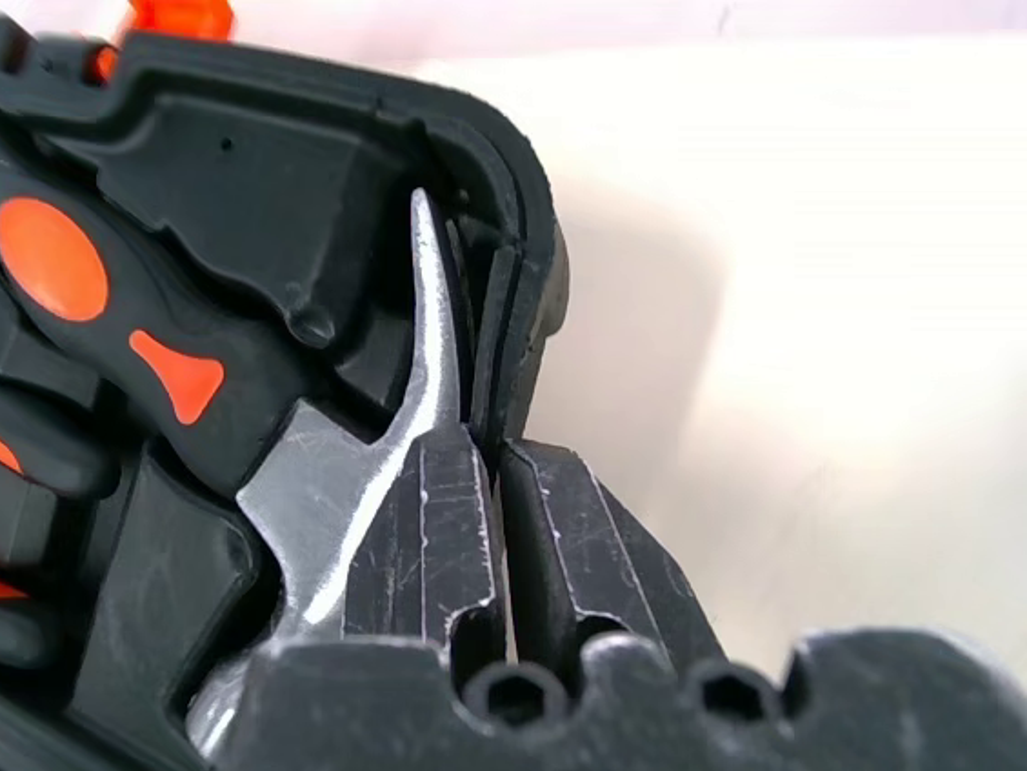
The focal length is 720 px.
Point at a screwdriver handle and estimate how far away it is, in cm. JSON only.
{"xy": [217, 377], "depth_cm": 13.7}
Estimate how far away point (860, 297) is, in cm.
15.9
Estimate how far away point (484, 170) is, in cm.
10.8
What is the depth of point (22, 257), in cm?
15.3
